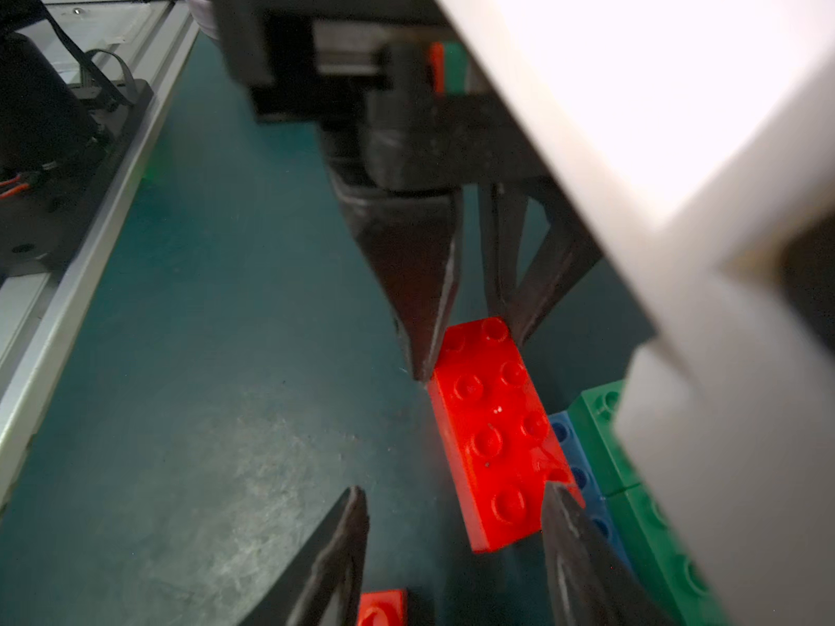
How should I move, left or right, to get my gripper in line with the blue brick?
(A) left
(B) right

B

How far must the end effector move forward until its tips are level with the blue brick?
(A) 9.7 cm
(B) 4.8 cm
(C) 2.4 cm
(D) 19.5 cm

C

